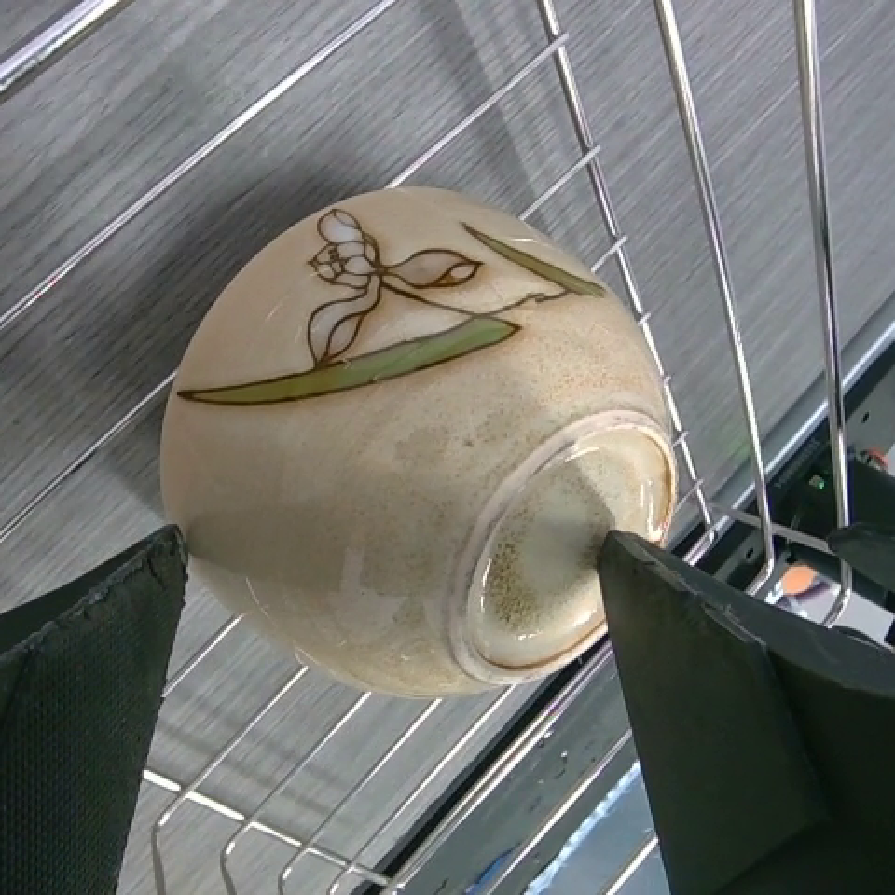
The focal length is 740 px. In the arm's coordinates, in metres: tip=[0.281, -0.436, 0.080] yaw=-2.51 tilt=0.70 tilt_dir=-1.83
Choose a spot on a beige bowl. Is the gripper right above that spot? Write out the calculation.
Beige bowl: at (416, 414)
Spot straight below the gripper: (399, 541)
Gap right in the picture: about -0.008 m, ignoring height (the point only appears right of the landing spot because of the viewpoint)
Gap up in the picture: about 0.035 m
Picture right, in the arm's axes = (cos(yaw), sin(yaw)) = (cos(-2.51), sin(-2.51)) = (-0.807, -0.590)
Picture up, in the arm's axes = (-sin(yaw), cos(yaw)) = (0.590, -0.807)
Move = gap right * picture right + gap up * picture up = -0.008 * (-0.807, -0.590) + 0.035 * (0.590, -0.807) = (0.027, -0.024) m
New position = tip + move = (0.281, -0.436) + (0.027, -0.024) = (0.308, -0.460) m
Distance to move = sqrt(0.027^2 + (-0.024)^2) = 0.036 m
Lined up (within 0.02 m)? 0.036 >= 0.02, so no
